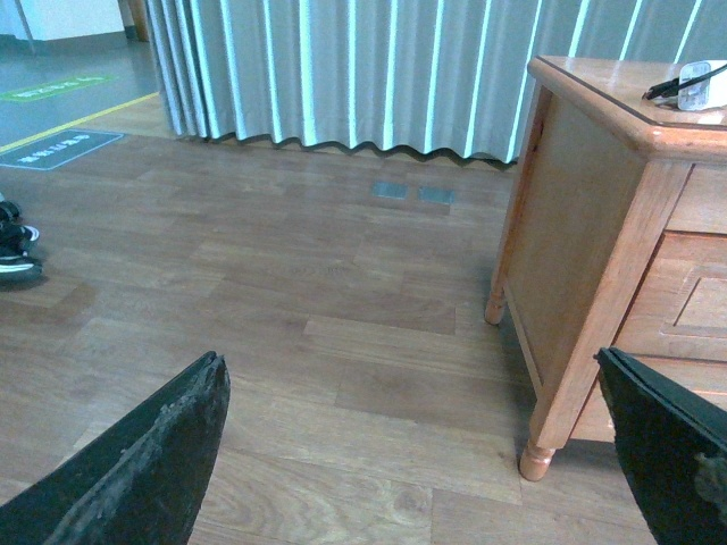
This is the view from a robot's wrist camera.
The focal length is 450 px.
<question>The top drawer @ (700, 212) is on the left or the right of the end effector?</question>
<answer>right</answer>
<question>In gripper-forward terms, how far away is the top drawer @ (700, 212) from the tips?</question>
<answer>around 30.4 centimetres</answer>
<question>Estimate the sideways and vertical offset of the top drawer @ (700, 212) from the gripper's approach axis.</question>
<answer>29.8 centimetres to the right, 8.6 centimetres down</answer>
